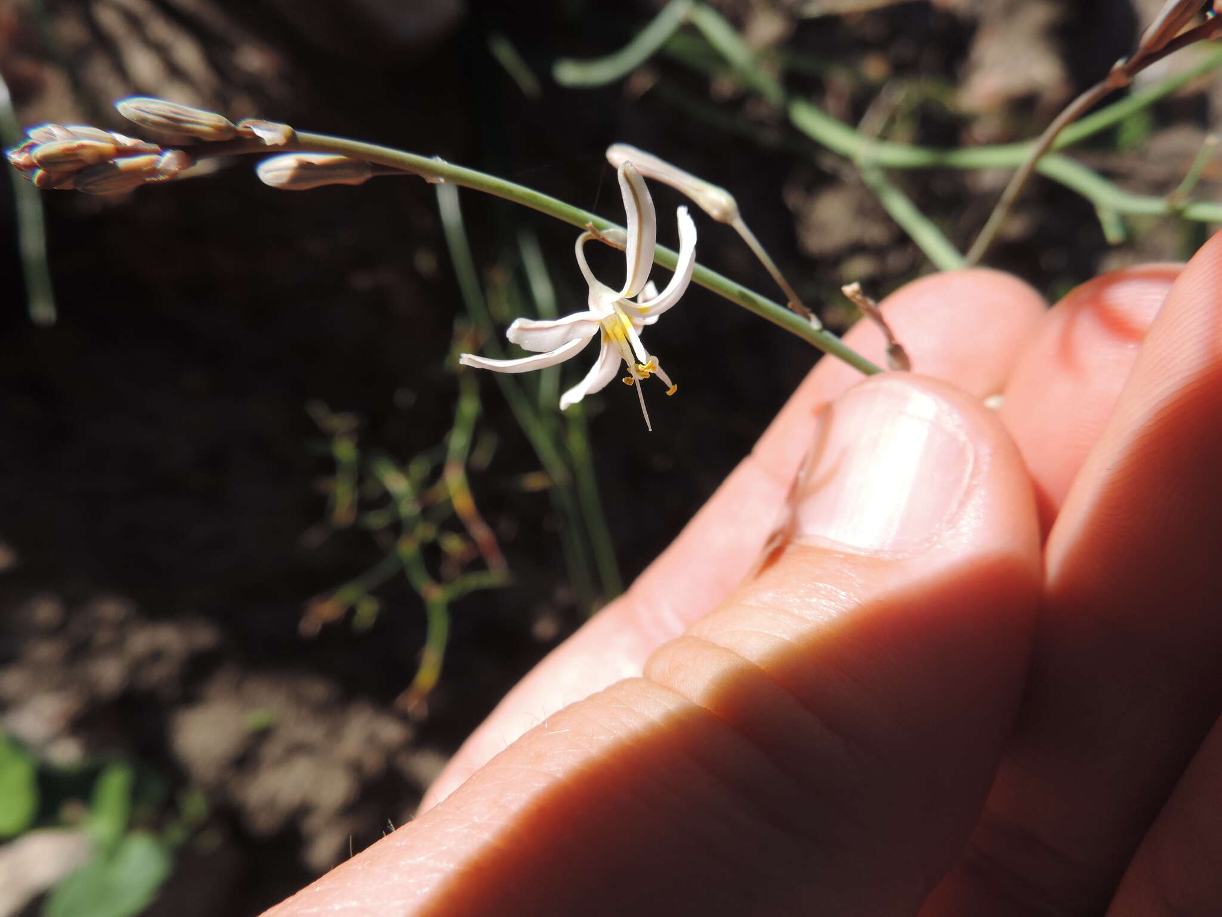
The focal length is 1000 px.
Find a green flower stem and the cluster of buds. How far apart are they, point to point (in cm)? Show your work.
Green flower stem: at (554, 209), depth ≈ 7.5 cm
Cluster of buds: at (131, 154), depth ≈ 6.9 cm
Difference across the image ≈ 2.9 cm
Depth difference = 7.5 − 6.9 = 0.6 cm
Straight-line distance = √(difference across the image² + depth difference²) = √(2.9² + 0.6²) = 3.0 cm
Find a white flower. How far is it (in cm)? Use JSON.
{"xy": [607, 307], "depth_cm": 8.3}
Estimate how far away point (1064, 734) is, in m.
0.098
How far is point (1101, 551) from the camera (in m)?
0.094
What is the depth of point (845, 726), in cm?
8.3
